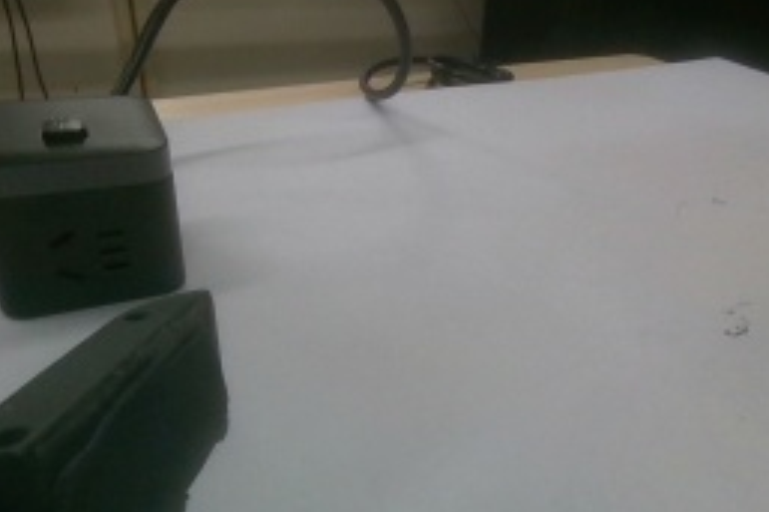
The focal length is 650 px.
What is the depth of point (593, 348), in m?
0.241
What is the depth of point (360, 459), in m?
0.186
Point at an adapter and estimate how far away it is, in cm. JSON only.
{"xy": [61, 160], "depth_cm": 20.0}
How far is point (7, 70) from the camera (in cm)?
121.0
